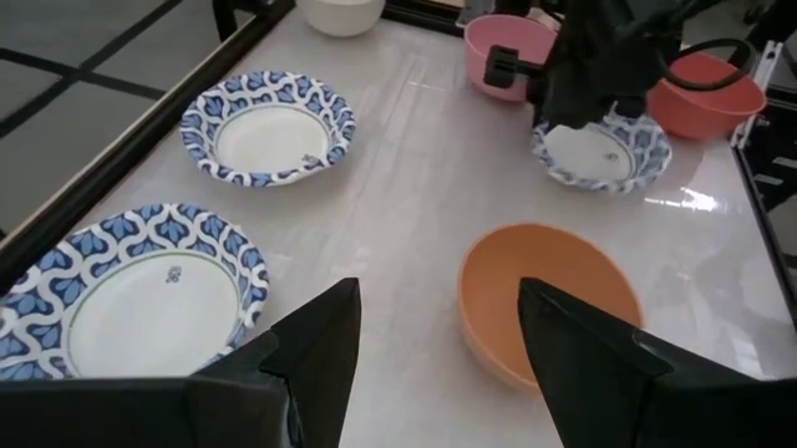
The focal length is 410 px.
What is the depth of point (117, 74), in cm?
189.2
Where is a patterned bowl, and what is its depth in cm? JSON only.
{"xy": [267, 126], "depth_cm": 53.1}
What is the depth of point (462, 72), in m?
0.677
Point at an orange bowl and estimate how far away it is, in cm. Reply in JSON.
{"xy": [521, 250], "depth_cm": 39.1}
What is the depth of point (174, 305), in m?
0.363
